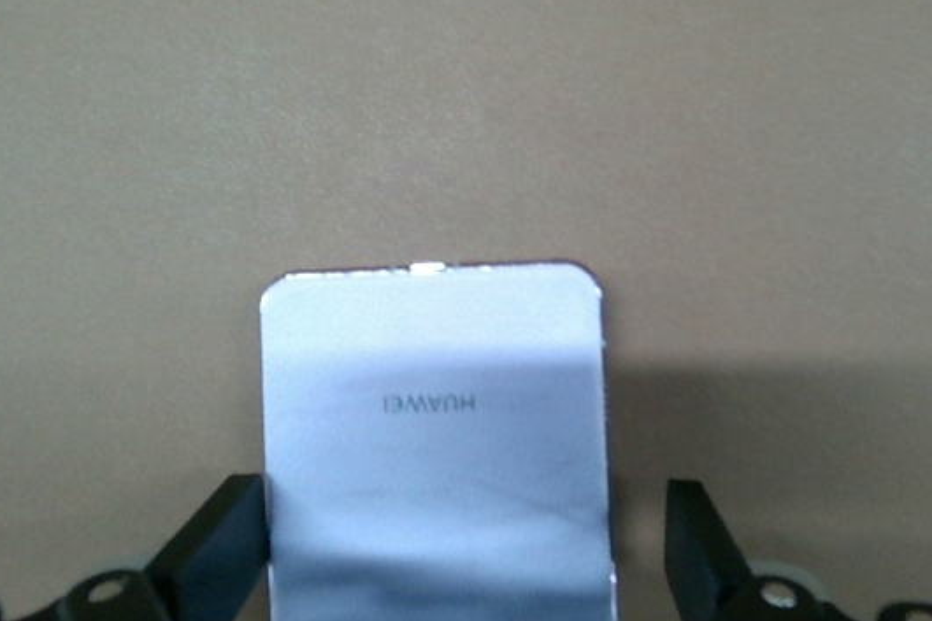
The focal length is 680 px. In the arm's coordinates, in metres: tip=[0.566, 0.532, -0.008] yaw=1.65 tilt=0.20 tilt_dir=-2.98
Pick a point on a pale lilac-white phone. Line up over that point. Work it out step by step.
Pale lilac-white phone: pixel (437, 456)
Spot straight below the gripper: (472, 495)
Offset right in the picture ≈ -0.006 m
Offset up in the picture ≈ 0.014 m
Picture right, in the arm's axes = (cos(yaw), sin(yaw)) = (cos(1.65), sin(1.65)) = (-0.079, 0.997)
Picture up, in the arm's axes = (-sin(yaw), cos(yaw)) = (-0.997, -0.079)
Move = offset right · picture right + offset up · picture up = -0.006 · (-0.079, 0.997) + 0.014 · (-0.997, -0.079) = (-0.013, -0.007) m
Target = tip + move = (0.566, 0.532) + (-0.013, -0.007) = (0.553, 0.525) m
Distance to move = √((-0.013)² + (-0.007)²) = 0.015 m
Lined up to begin with (within 0.02 m)? 0.015 < 0.02, so yes
